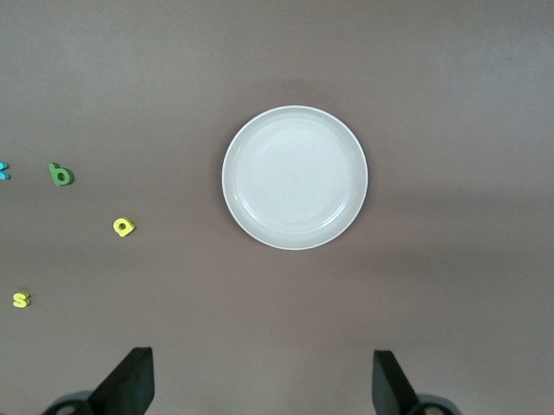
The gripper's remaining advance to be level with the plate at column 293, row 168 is 37.2 centimeters.
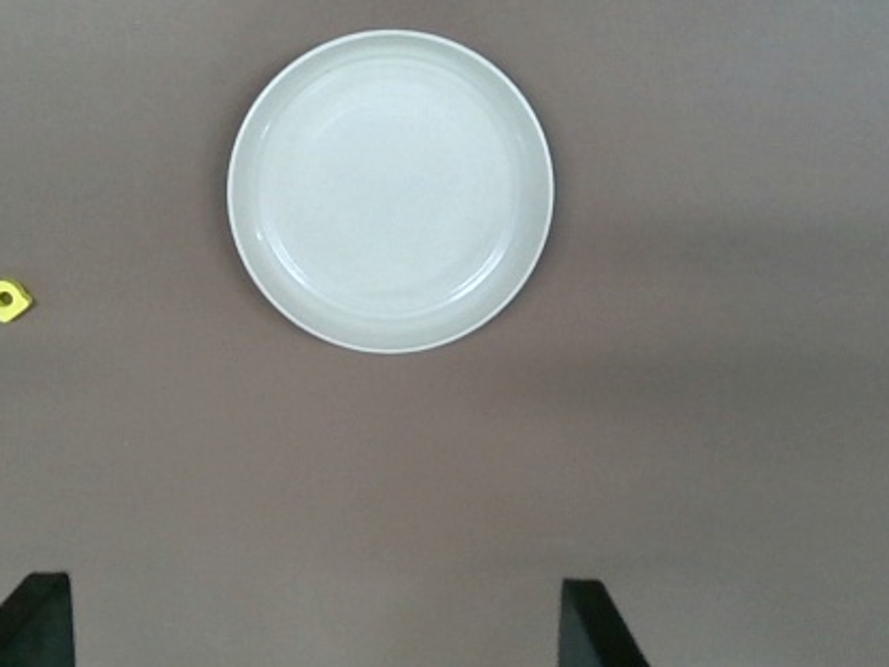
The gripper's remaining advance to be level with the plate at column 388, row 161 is 36.7 centimeters.
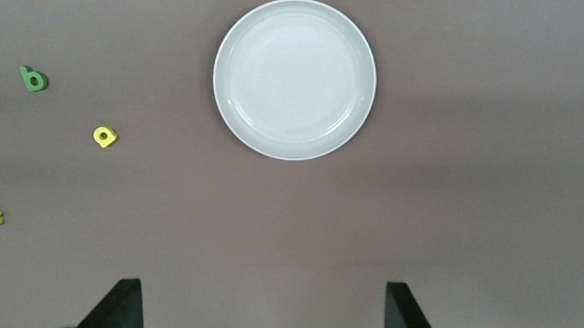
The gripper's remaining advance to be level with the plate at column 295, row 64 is 36.8 centimeters.
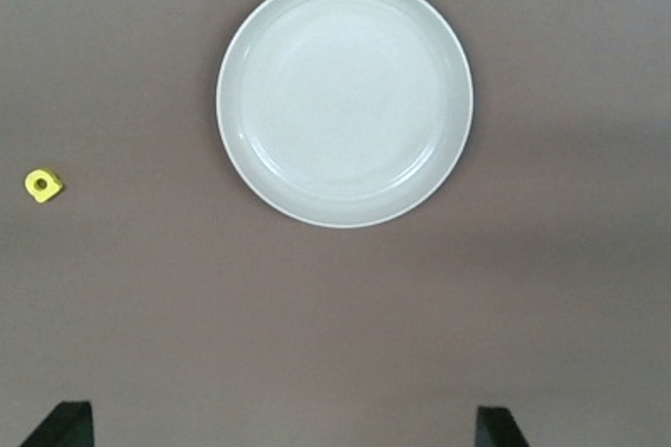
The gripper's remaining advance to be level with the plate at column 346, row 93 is 36.7 centimeters.
